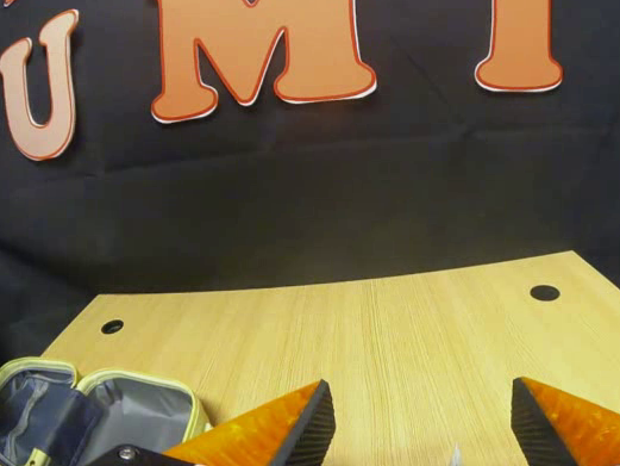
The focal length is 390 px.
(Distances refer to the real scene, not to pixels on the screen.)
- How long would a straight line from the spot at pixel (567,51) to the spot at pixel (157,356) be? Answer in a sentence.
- Between the spot at pixel (567,51) and the spot at pixel (157,356), the distance is 0.893m.
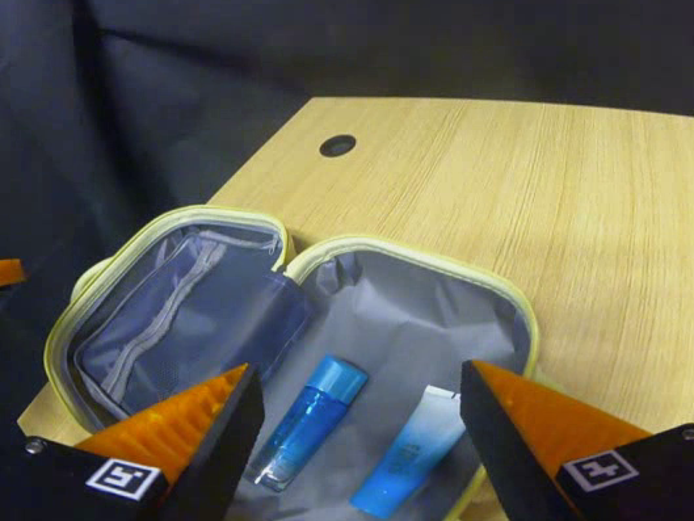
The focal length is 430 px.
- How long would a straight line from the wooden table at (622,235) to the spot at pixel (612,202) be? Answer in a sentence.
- Between the wooden table at (622,235) and the spot at pixel (612,202), the distance is 0.050m.
